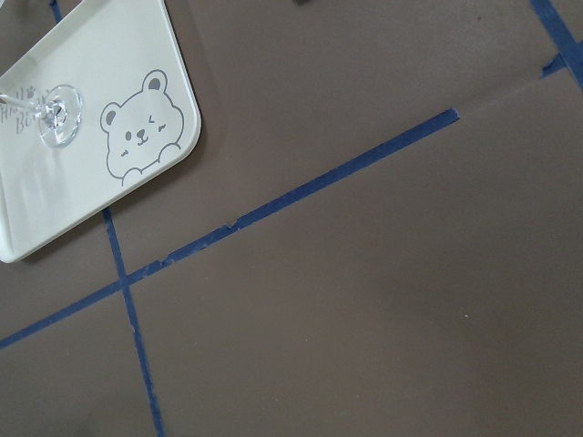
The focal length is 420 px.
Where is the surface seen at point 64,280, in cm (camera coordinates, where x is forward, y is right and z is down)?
(44.1, -23.9, 6.7)

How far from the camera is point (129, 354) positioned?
1.284ft

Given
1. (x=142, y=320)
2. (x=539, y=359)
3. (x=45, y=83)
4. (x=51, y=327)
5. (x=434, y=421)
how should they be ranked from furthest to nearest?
(x=45, y=83) > (x=51, y=327) > (x=142, y=320) > (x=434, y=421) > (x=539, y=359)

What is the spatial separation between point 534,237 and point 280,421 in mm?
221

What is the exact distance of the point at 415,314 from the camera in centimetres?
28.2

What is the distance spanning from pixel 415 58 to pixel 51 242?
1.336ft

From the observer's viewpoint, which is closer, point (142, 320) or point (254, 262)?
point (254, 262)

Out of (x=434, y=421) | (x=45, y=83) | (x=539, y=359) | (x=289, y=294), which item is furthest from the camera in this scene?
(x=45, y=83)

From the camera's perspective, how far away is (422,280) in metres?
0.282

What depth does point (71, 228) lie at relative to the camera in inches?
17.05

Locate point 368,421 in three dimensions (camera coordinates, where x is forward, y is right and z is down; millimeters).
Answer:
(289, 52, 141)

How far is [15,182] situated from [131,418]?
30.4cm

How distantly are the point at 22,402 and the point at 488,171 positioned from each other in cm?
51.3

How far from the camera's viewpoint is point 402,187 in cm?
29.3

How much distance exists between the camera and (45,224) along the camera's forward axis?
1.504ft

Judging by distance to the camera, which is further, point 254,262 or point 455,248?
point 254,262

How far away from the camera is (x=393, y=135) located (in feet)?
0.980

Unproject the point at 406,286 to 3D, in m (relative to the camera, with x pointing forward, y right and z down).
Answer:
(0.286, 0.077, 0.047)

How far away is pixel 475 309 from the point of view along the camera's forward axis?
0.871 feet

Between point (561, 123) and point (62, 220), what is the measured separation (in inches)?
17.87

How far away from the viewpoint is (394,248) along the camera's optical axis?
11.47 inches

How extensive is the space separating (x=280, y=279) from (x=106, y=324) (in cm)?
19.7
